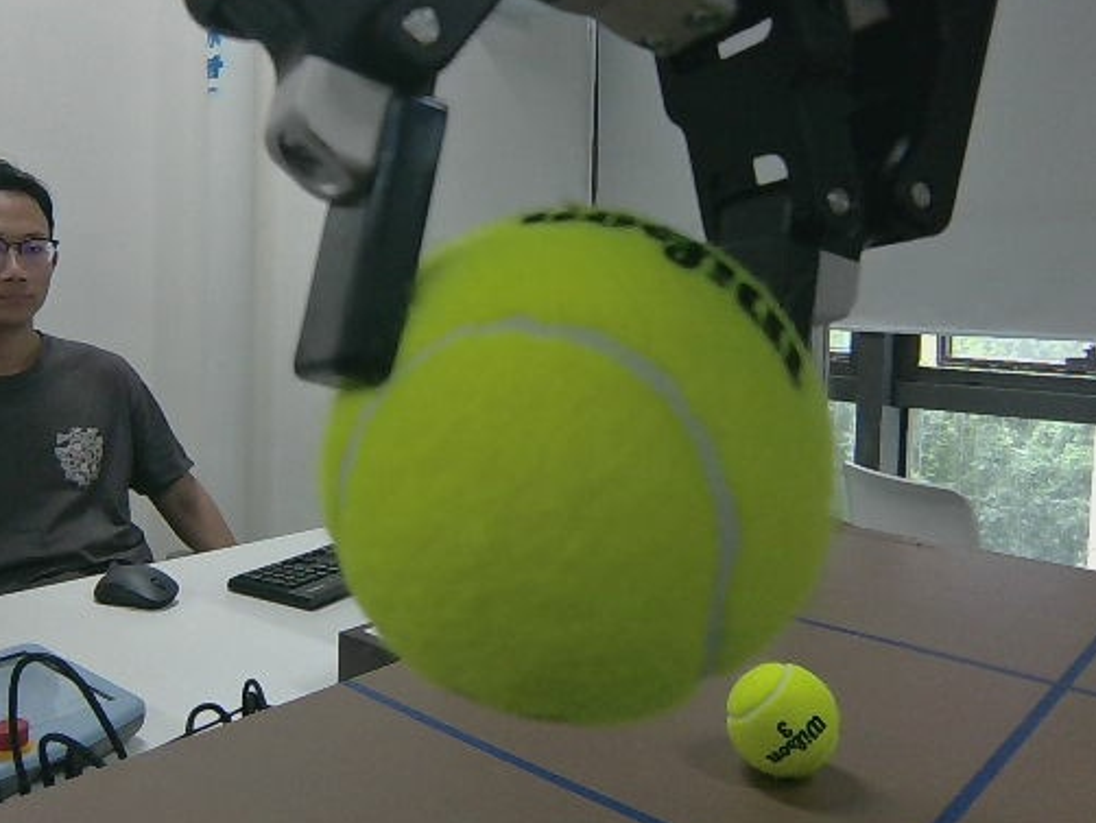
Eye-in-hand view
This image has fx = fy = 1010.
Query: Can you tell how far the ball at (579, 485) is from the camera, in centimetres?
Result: It's about 11.4 centimetres away.
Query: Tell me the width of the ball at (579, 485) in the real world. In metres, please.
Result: Looks like 0.061 metres.
